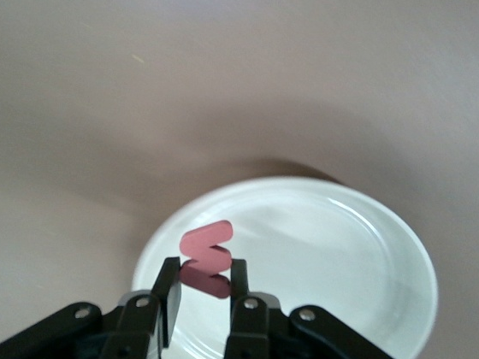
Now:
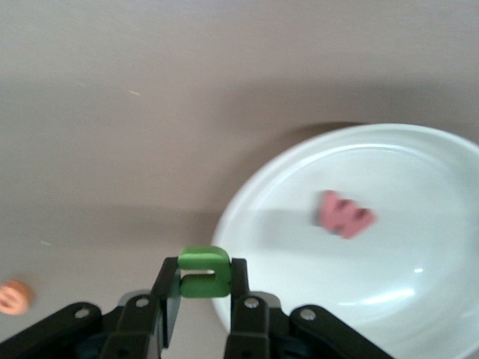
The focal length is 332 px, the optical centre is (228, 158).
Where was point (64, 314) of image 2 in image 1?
on the gripper
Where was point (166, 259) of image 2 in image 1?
on the gripper
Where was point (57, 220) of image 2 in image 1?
[1, 148]
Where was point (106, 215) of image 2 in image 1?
[56, 163]
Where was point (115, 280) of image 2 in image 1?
[38, 228]
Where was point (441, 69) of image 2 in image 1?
[420, 161]
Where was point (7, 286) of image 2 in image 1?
out of view
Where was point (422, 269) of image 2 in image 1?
hidden
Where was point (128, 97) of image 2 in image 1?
[128, 60]
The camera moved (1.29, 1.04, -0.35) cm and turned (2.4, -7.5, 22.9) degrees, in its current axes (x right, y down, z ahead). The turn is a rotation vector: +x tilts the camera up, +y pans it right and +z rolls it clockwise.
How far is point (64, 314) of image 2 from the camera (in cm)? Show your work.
Match in image 1: it moves with the camera, so can't triangulate
Estimated depth ≈ 10.8 cm
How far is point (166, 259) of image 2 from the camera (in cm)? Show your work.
Match in image 1: it moves with the camera, so can't triangulate
Estimated depth ≈ 15.5 cm
